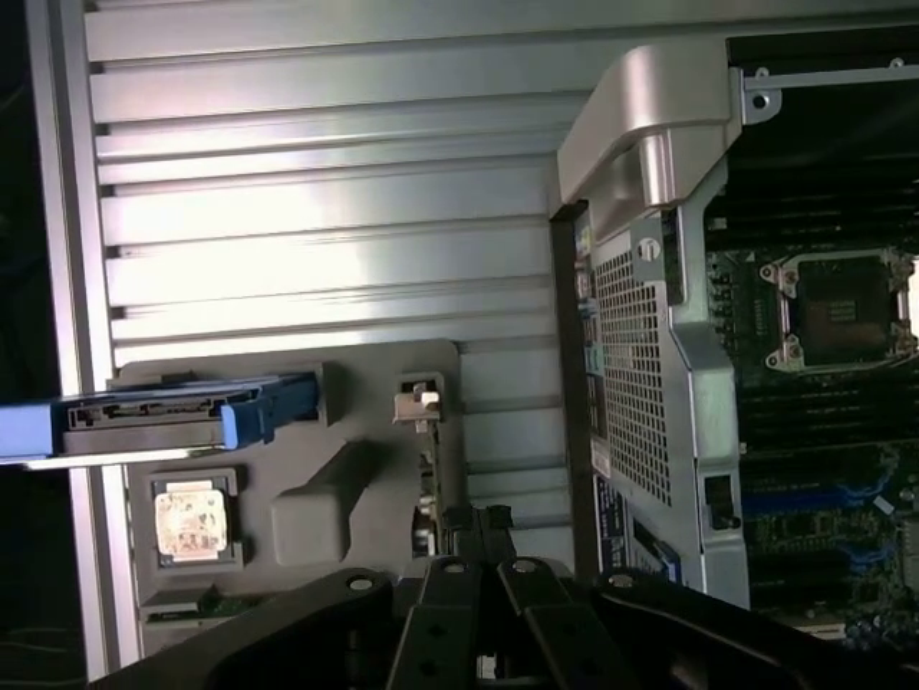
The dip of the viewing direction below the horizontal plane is 89°.
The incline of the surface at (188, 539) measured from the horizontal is 2°.
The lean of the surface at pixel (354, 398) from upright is 83°.
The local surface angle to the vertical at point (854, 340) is 89°.
